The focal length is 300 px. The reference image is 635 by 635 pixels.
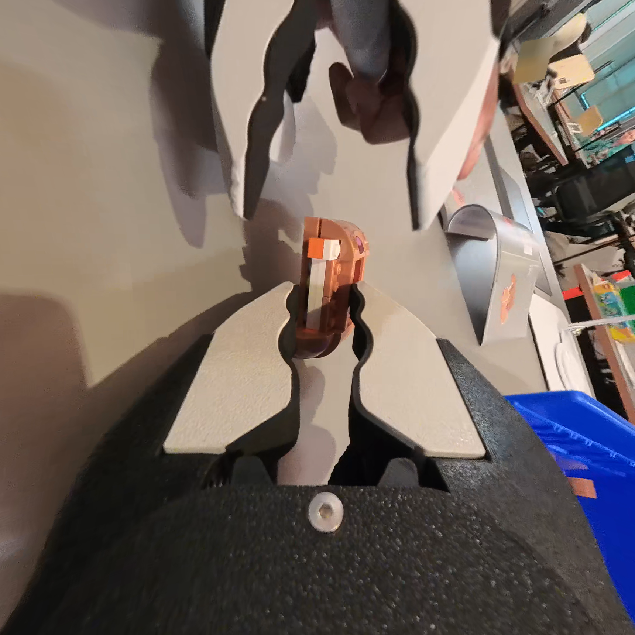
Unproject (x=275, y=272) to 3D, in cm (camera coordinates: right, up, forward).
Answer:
(-2.5, 2.8, 18.0)

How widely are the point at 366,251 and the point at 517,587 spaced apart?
12.0cm

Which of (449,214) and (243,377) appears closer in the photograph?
(243,377)

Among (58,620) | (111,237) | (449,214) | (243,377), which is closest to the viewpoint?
(58,620)

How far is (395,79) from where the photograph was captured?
13.6 cm

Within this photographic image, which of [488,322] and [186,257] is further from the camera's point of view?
[488,322]

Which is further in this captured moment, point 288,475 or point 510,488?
point 288,475

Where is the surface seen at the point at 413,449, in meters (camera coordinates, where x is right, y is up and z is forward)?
(0.021, -0.028, 0.065)

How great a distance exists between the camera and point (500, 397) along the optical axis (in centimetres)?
7.6

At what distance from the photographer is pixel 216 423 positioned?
70mm

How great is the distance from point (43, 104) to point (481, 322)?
36.7cm

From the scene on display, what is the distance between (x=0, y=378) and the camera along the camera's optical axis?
10.4 cm

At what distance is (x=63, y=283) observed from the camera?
120 millimetres

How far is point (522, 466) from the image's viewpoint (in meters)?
0.061

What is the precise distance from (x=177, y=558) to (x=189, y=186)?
166 mm

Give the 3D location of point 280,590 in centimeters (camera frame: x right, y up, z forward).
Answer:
(-0.5, -3.8, 4.4)

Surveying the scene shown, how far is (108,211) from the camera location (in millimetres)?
136

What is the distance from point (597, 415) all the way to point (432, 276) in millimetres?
169

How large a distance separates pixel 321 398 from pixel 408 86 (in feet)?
0.488

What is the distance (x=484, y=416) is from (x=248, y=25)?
0.467 feet

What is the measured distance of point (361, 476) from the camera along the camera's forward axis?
6.81 inches

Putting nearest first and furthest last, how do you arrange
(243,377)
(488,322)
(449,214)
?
(243,377) < (488,322) < (449,214)

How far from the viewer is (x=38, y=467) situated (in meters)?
0.104
